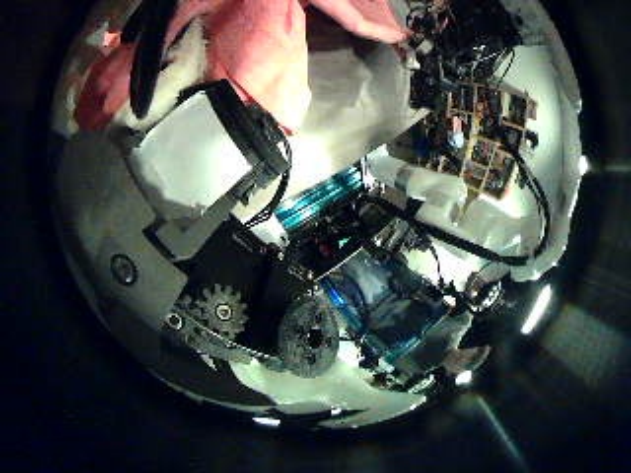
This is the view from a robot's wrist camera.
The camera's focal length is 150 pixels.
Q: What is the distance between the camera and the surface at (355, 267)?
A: 25.7 inches.
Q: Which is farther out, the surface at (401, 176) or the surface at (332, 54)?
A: The surface at (401, 176).
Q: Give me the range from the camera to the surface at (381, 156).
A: 19.2 inches.
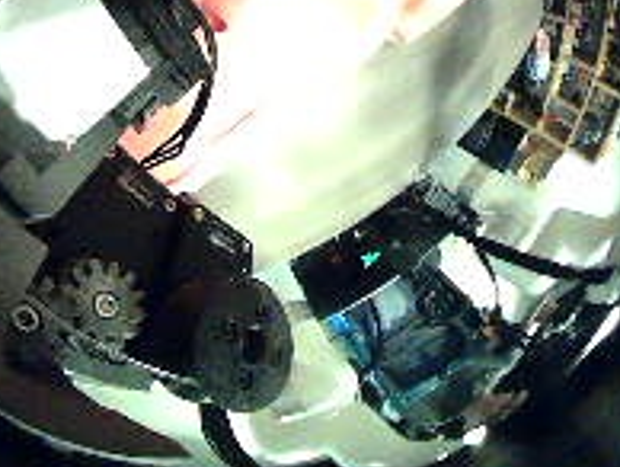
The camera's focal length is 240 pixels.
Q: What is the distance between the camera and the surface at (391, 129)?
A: 10.5 inches.
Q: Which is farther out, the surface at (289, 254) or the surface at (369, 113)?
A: The surface at (289, 254).
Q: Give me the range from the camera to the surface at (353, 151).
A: 10.2 inches.
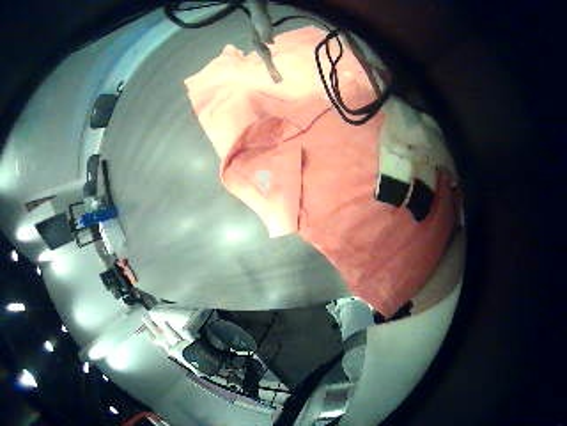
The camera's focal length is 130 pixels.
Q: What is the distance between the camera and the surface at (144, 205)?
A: 17.1 inches.
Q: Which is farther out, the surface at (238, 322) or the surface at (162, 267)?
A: The surface at (238, 322).
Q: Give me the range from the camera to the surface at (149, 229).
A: 18.3 inches.
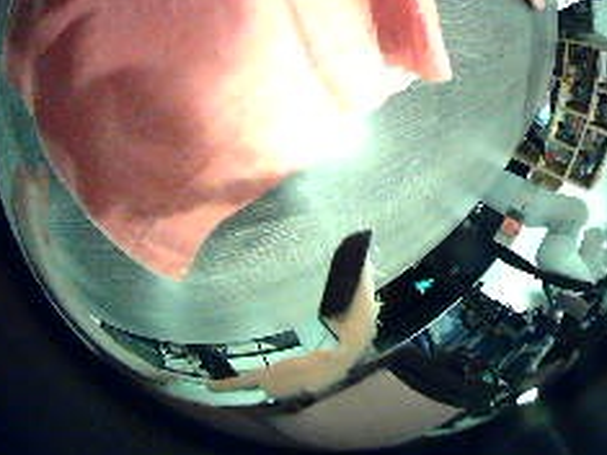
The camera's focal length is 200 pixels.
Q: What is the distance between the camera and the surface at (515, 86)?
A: 4.0 inches.
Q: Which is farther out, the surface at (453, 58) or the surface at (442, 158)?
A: The surface at (442, 158).
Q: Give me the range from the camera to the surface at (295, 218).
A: 3.8 inches.
